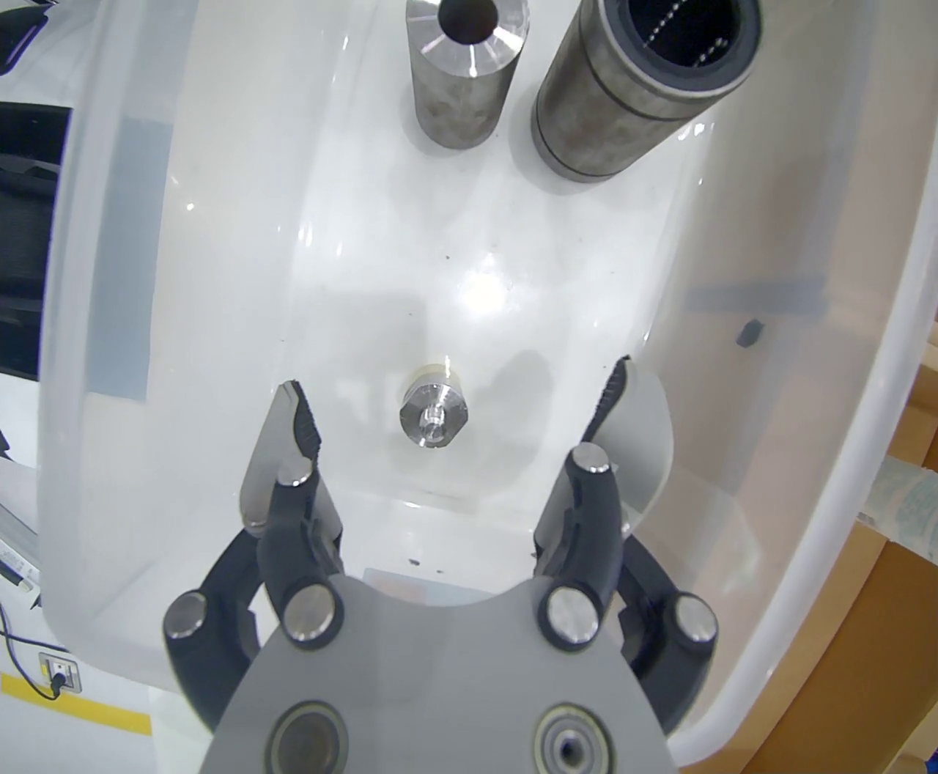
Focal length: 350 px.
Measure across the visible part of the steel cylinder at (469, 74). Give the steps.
Real size ≈ 3.4 cm
Endpoints: (411, 74), (513, 74)
Size in pixels = 513 − 411 = 102 px
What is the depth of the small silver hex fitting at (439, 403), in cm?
12.9
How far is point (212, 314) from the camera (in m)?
0.12
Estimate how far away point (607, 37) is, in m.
0.08
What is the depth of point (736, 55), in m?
0.09
